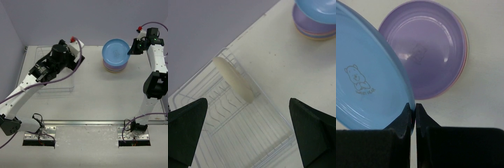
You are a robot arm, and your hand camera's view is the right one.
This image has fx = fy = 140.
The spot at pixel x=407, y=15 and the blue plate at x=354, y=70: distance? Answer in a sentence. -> As the crow flies, the spot at pixel x=407, y=15 to the blue plate at x=354, y=70 is 191 millimetres.
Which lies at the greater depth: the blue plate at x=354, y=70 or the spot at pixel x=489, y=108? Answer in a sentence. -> As for the blue plate at x=354, y=70 and the spot at pixel x=489, y=108, the farther away is the spot at pixel x=489, y=108.
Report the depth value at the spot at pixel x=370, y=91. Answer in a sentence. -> By my estimate, the spot at pixel x=370, y=91 is 186 millimetres from the camera.
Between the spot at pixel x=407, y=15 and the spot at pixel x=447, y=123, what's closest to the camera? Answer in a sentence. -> In the depth comparison of the spot at pixel x=407, y=15 and the spot at pixel x=447, y=123, the closer one is the spot at pixel x=407, y=15.
